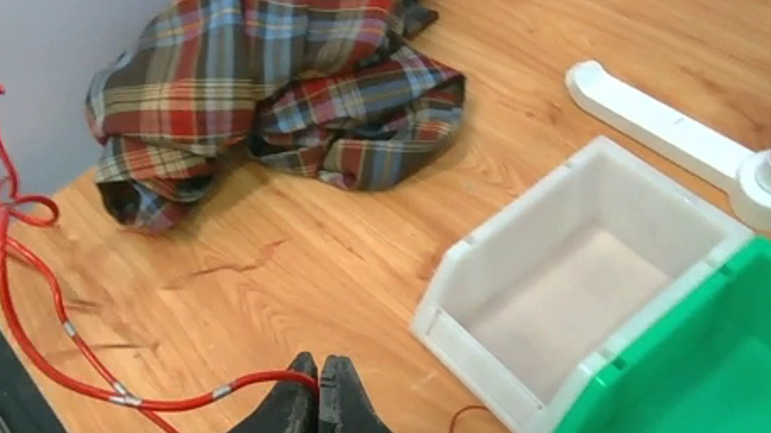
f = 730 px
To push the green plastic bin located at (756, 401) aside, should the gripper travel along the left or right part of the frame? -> right
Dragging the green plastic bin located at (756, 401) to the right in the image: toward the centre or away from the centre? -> away from the centre
